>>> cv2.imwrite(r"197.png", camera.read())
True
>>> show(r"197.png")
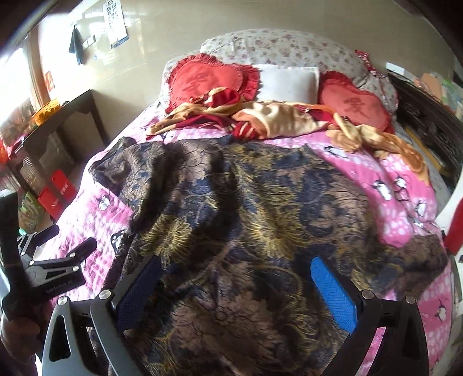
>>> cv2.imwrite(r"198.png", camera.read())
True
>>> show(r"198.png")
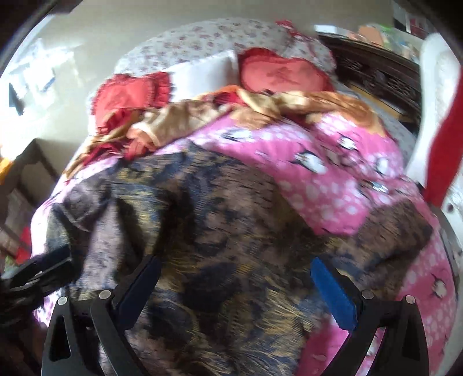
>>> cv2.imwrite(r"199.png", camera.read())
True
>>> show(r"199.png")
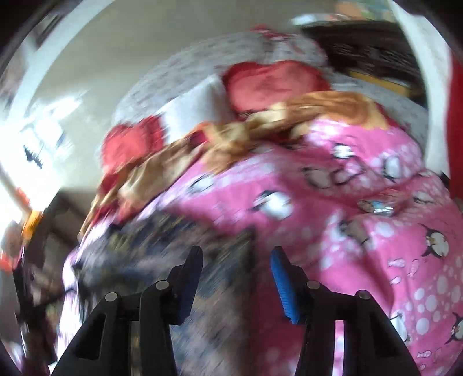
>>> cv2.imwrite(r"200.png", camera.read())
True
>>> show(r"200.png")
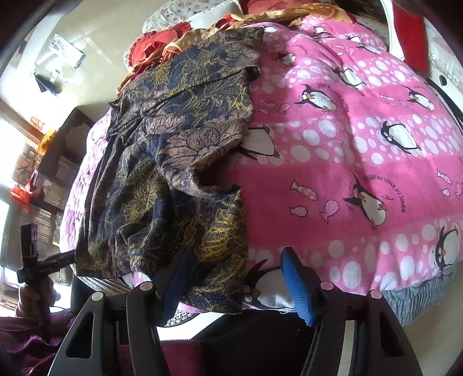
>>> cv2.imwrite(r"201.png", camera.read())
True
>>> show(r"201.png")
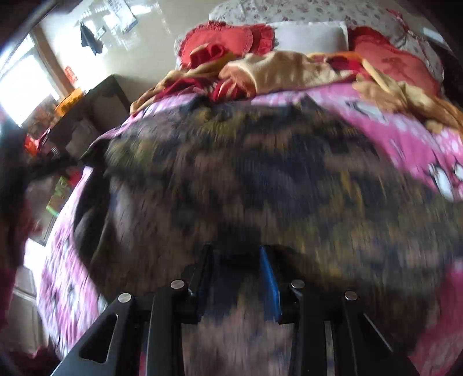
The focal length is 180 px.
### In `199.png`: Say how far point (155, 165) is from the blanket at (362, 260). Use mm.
384

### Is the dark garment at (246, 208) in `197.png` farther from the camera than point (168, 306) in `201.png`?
yes

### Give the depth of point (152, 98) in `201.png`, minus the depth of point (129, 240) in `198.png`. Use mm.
93

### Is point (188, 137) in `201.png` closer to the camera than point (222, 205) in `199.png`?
yes

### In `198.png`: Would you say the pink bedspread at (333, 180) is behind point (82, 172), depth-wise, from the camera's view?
no

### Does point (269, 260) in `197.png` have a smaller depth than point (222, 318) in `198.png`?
no

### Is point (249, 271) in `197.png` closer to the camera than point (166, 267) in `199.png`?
no

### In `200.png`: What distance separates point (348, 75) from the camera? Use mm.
181

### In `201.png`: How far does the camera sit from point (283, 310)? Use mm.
64

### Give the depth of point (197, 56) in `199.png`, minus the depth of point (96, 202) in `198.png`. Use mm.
360

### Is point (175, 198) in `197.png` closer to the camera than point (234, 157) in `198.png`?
no

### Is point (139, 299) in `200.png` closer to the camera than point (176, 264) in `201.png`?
yes

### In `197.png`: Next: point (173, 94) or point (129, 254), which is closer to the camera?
point (129, 254)

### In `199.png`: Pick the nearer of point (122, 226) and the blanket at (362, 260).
blanket at (362, 260)

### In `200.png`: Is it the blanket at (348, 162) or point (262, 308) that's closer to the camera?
point (262, 308)

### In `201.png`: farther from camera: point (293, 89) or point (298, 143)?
point (293, 89)

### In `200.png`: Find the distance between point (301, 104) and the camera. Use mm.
181

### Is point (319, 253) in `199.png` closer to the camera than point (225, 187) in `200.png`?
no

